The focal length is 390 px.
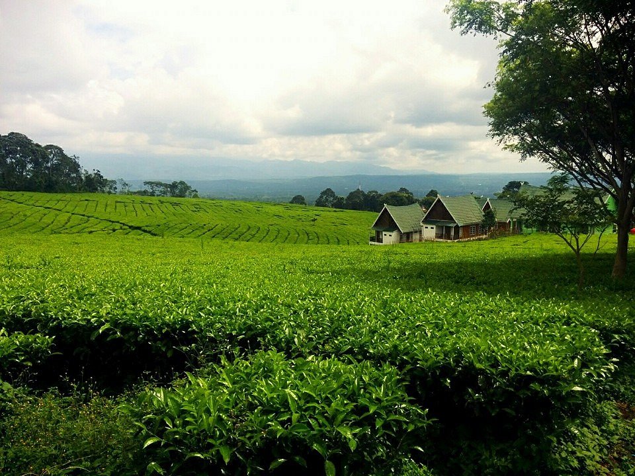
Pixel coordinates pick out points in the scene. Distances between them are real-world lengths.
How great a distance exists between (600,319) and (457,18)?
9.95 meters

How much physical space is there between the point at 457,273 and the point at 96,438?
34.1 ft

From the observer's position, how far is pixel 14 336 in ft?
19.0

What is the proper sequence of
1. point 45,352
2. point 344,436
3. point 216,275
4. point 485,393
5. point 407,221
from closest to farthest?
point 344,436, point 485,393, point 45,352, point 216,275, point 407,221

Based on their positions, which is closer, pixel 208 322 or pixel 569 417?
pixel 569 417

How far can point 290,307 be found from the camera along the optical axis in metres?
6.77

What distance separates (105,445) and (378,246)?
26.7 m

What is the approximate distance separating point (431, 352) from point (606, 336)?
3560 millimetres

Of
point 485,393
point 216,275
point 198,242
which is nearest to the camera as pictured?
point 485,393

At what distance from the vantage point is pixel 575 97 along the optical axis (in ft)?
38.8

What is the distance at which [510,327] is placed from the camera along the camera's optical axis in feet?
18.8

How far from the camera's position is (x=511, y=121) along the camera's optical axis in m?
13.6

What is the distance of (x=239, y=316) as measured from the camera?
20.3 ft

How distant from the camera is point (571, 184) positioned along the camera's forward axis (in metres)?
11.9

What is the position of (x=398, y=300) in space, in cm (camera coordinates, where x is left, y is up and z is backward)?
(-152, -117, -740)

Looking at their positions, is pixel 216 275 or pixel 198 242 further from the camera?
pixel 198 242

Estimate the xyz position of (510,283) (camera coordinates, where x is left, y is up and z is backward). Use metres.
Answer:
(-5.09, -1.19, -10.39)

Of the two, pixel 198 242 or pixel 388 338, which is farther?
pixel 198 242

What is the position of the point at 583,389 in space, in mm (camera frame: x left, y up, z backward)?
(-2842, -1621, -4215)

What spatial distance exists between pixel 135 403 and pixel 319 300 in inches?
151

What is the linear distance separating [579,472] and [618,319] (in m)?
3.12

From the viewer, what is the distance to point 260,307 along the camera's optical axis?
21.9 ft

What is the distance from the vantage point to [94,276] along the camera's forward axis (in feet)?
33.2
